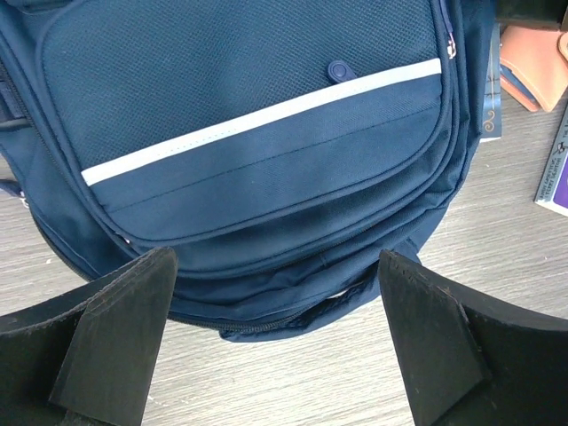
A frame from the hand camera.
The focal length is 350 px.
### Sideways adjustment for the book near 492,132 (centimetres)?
17.8 cm to the right

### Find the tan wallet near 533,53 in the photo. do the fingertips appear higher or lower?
Lower

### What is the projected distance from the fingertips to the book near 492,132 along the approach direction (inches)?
Roughly 6.1 in

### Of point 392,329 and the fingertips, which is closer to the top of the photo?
The fingertips

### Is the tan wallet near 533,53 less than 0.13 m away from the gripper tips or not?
No

